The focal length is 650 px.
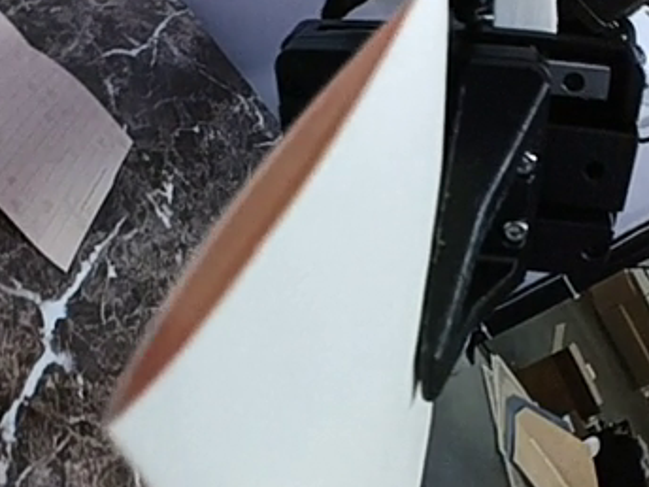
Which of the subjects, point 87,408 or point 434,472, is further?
point 434,472

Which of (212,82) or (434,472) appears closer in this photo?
(434,472)

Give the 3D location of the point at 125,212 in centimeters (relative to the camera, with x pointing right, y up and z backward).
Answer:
(-12.7, 2.1, -40.2)

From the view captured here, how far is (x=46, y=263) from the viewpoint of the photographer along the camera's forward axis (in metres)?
0.325

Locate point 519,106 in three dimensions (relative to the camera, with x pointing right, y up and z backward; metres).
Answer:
(0.044, 0.032, -0.141)

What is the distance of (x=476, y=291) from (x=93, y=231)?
0.277m

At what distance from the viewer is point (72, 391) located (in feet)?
0.974

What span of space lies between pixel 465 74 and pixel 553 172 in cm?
4.6

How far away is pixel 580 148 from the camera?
16.9cm

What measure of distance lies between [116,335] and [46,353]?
5.1cm

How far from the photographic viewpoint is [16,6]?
402 mm

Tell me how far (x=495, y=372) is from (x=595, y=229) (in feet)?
2.315

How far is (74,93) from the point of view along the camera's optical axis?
1.334ft

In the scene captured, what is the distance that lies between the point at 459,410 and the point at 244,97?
403 millimetres

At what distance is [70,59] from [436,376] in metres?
0.401

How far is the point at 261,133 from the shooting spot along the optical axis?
0.631 metres

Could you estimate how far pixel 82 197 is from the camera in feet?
1.213

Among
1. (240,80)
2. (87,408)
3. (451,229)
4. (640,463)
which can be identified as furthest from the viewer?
(640,463)

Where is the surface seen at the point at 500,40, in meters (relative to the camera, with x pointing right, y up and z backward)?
(0.048, 0.056, -0.168)

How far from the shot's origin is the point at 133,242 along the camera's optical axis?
39.3cm

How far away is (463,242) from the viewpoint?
0.410 ft

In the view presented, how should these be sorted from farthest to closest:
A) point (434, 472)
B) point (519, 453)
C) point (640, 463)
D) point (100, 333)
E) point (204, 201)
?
1. point (640, 463)
2. point (519, 453)
3. point (434, 472)
4. point (204, 201)
5. point (100, 333)

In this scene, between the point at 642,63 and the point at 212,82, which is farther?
the point at 212,82
